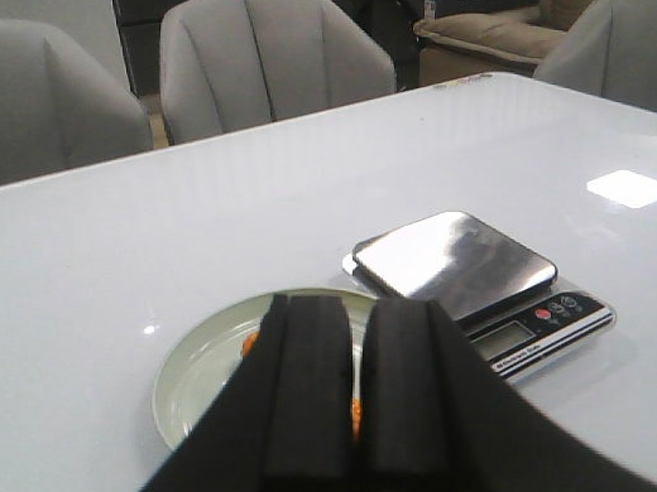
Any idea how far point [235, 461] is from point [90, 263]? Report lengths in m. 0.62m
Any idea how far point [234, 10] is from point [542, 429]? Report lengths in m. 1.27m
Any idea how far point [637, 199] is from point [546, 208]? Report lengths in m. 0.11m
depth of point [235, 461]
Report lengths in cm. 7cm
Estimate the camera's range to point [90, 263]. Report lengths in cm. 65cm
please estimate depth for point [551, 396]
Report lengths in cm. 45cm
